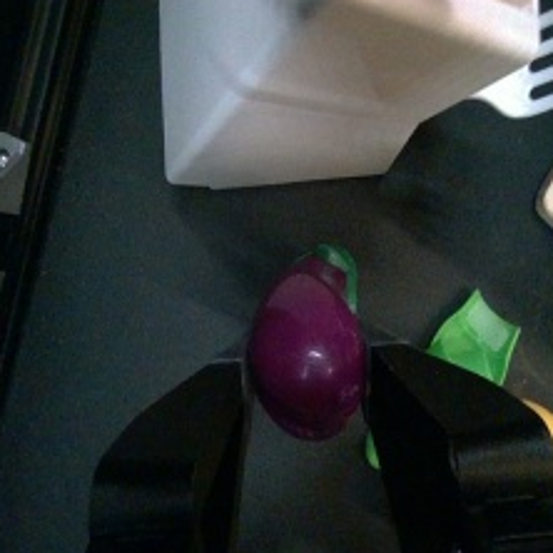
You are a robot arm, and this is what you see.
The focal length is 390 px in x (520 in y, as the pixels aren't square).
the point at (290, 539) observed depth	0.200 m
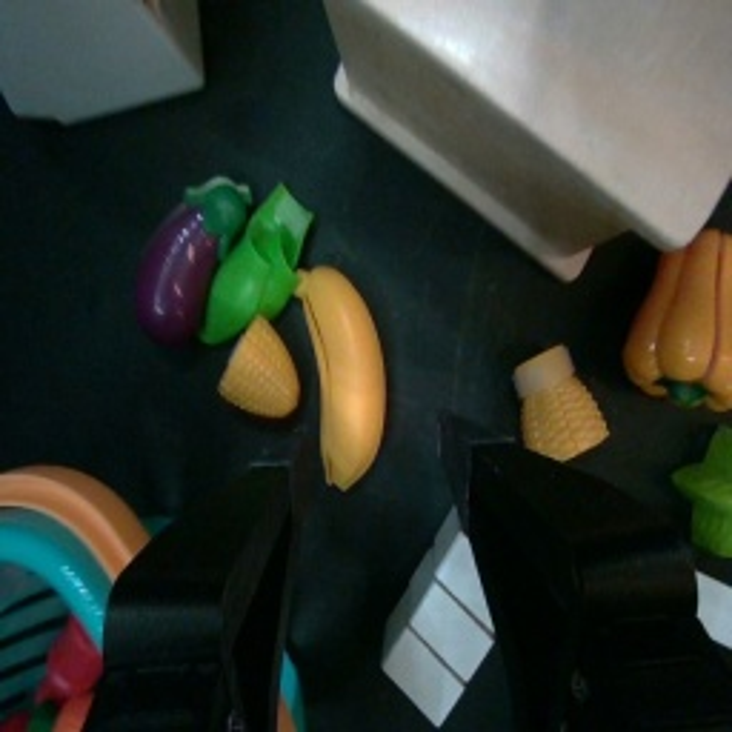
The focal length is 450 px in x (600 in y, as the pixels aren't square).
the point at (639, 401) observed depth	0.232 m
